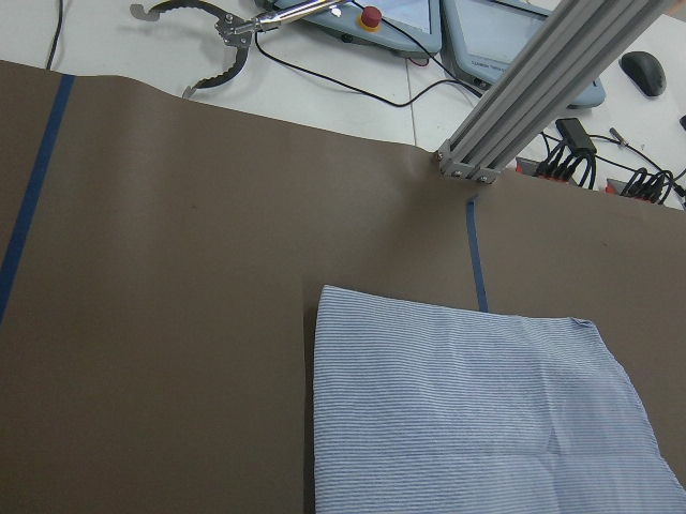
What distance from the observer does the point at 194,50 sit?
64.3 cm

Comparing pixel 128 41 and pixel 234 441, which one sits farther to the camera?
pixel 128 41

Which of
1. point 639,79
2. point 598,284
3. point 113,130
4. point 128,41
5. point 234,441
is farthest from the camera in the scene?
point 639,79

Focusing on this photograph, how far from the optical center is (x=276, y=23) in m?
0.663

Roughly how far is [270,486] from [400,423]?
113mm

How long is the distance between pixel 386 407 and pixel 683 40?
1268 mm

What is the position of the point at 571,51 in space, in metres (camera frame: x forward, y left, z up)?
(0.398, -0.182, 0.166)

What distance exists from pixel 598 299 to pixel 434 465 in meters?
0.280

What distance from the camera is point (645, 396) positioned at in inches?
19.76

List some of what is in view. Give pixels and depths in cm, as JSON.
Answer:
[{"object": "aluminium post", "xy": [536, 90], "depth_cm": 43.4}]

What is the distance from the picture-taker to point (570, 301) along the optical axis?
52.5 centimetres

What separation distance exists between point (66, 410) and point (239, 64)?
46.0 centimetres

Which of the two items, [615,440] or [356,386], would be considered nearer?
[356,386]

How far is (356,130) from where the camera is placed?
26.71 inches

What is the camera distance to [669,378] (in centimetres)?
52.4

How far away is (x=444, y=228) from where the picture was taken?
51.0 centimetres

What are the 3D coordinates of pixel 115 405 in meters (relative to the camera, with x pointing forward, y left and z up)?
(0.338, 0.155, -0.099)

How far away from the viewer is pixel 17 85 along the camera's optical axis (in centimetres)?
42.0
